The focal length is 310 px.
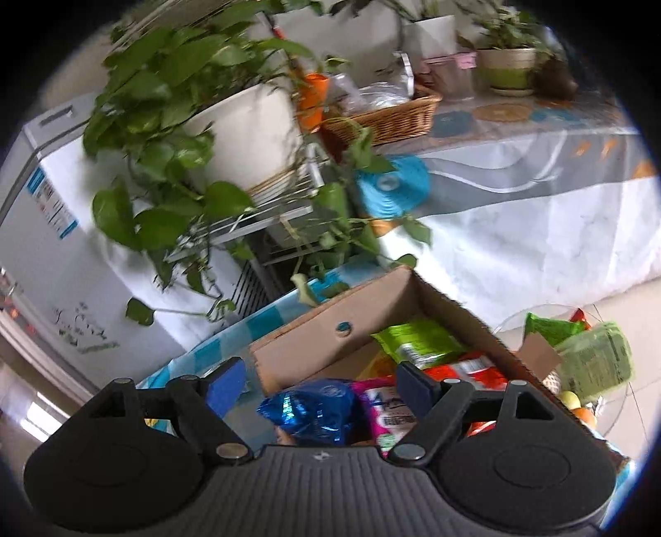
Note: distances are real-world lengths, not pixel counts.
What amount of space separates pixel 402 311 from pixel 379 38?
0.59 metres

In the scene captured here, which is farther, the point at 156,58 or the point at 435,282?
the point at 435,282

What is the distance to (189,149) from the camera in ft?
0.90

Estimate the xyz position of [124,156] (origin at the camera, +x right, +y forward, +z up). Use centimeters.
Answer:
(-33.1, 40.5, 21.3)

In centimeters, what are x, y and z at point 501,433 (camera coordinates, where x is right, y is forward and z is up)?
(4.1, 5.6, -3.4)

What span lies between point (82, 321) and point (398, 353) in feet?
1.88

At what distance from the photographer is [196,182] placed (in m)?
0.32

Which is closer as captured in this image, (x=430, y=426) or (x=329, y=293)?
(x=430, y=426)

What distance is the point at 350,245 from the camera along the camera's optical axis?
0.42m

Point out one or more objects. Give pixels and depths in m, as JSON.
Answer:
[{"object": "open cardboard box", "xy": [331, 326], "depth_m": 0.317}]

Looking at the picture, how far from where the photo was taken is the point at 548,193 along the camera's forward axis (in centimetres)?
36.7

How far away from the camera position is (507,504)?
0.113ft

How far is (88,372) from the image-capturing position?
0.63m

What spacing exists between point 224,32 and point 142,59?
0.367ft

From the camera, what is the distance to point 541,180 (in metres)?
0.35

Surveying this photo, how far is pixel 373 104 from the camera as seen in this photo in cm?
40.0

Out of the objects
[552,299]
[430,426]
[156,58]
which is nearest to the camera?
[430,426]

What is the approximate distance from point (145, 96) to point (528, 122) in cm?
51.1
